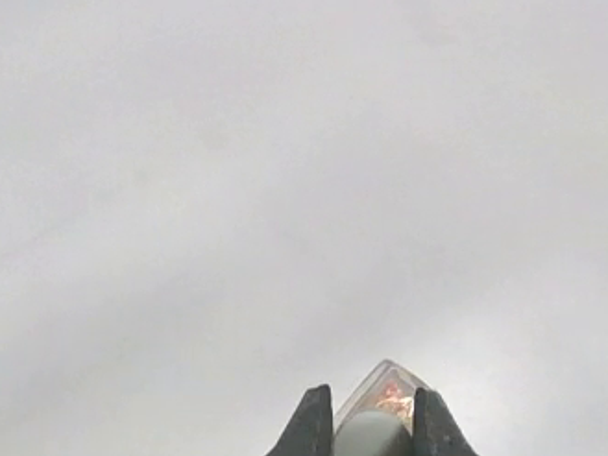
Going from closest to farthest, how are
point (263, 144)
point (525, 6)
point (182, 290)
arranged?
point (182, 290) < point (263, 144) < point (525, 6)

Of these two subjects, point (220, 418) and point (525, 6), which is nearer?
point (220, 418)

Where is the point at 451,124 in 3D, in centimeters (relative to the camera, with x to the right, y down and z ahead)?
(12.7, -8.8, 62.6)

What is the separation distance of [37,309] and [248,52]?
0.892 ft

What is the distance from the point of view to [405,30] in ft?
2.172

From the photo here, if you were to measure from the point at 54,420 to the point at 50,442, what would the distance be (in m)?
0.016

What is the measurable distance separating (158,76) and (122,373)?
0.249 m

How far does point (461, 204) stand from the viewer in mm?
596

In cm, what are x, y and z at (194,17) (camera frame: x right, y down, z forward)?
(-9.0, -17.7, 65.6)

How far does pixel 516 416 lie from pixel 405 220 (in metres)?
0.179

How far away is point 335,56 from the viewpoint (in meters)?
0.647

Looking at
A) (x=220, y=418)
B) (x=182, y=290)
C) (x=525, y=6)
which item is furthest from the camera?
(x=525, y=6)

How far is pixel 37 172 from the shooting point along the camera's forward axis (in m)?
0.594

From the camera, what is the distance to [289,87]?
633mm

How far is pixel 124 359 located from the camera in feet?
1.763

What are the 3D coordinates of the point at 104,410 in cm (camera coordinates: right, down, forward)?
(-14.1, 13.1, 52.2)

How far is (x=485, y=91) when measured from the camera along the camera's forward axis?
25.22 inches

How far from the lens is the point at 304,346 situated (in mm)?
545

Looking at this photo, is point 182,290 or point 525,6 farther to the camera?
point 525,6

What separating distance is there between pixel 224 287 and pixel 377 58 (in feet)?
0.805

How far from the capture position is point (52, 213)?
0.581 metres

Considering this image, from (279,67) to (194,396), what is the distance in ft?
0.940

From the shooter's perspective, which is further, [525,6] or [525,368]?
[525,6]
